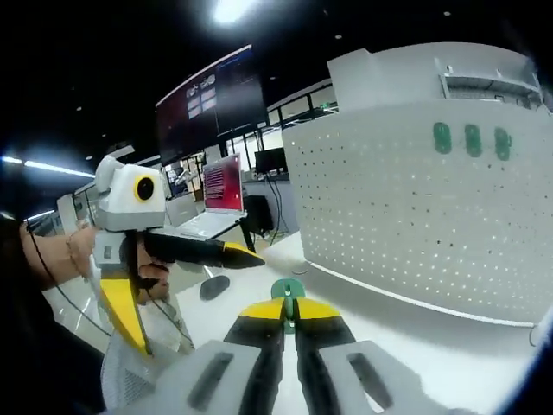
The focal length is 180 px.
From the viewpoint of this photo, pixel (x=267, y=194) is 2.77 m away.
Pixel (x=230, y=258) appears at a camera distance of 0.18 m.
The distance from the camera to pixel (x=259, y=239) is 2.65 m.
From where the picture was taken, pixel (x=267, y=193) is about 2.77 m away.
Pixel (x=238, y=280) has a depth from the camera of 0.50 m.
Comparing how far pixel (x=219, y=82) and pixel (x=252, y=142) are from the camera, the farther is pixel (x=252, y=142).
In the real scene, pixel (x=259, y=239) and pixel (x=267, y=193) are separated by 0.71 m, point to point.
